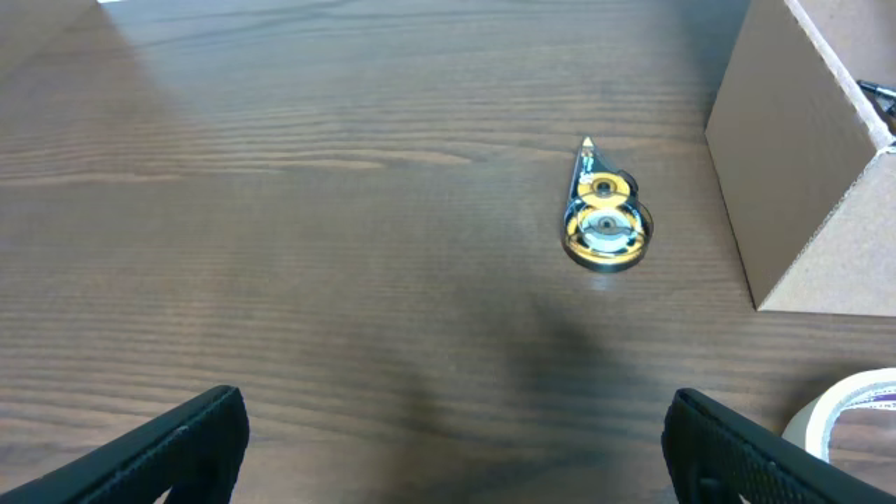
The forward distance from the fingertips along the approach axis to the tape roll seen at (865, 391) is 6 cm.
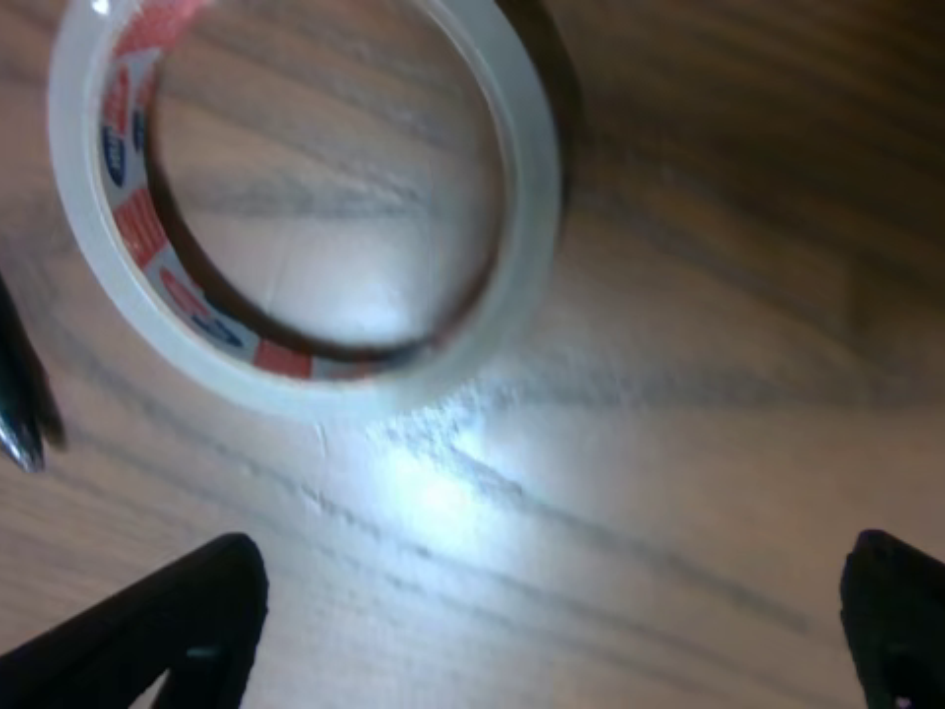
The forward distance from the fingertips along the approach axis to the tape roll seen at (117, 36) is 5 cm.
